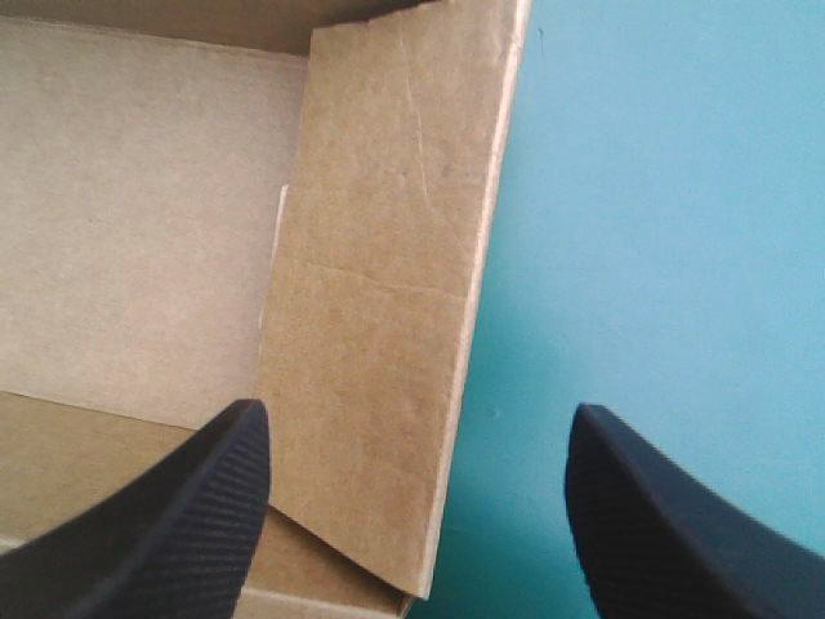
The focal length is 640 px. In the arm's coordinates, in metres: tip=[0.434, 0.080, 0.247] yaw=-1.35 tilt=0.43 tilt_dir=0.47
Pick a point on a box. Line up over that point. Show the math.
Box: pixel (245, 216)
Spot straight below the gripper: (435, 408)
Error right in the picture ≈ -0.096 m
Error up in the picture ≈ 0.068 m
Picture right, in the arm's axes = (cos(yaw), sin(yaw)) = (cos(-1.35), sin(-1.35)) = (0.219, -0.976)
Picture up, in the arm's axes = (-sin(yaw), cos(yaw)) = (0.976, 0.219)
Move = error right × picture right + error up × picture up = -0.096 × (0.219, -0.976) + 0.068 × (0.976, 0.219) = (0.045, 0.109) m
Goal = tip + move = (0.434, 0.080) + (0.045, 0.109) = (0.479, 0.189) m
Distance to move = √(0.045² + 0.109²) = 0.118 m
Lined up already (within 0.02 m)? 0.118 ≥ 0.02, so no
